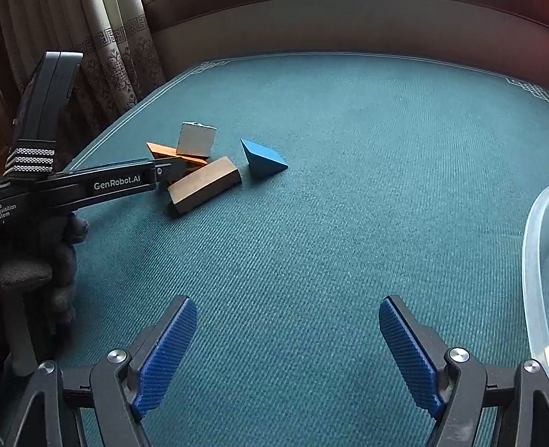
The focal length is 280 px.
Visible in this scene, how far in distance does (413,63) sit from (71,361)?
58.0 centimetres

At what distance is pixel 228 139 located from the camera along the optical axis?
28.7 cm

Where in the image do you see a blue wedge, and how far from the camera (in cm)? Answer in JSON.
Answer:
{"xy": [263, 159], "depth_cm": 22.0}

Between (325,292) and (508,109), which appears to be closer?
(325,292)

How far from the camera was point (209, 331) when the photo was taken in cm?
15.1

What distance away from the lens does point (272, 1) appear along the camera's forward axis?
18.36 inches

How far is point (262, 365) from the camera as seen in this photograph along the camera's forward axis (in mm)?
132

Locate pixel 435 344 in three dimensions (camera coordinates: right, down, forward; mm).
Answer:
(52, 40, 73)

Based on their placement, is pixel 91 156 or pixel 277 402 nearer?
pixel 277 402

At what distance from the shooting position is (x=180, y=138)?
23.6cm

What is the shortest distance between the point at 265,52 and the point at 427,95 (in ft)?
1.269

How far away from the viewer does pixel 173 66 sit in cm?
69.1

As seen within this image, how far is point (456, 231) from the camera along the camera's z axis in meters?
0.157

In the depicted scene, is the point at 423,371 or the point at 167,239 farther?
the point at 167,239

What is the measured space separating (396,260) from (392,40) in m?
0.492

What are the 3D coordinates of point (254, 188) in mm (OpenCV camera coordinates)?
(-16, -28, 224)

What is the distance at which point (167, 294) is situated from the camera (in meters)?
0.173

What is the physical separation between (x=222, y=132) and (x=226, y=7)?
0.464 metres
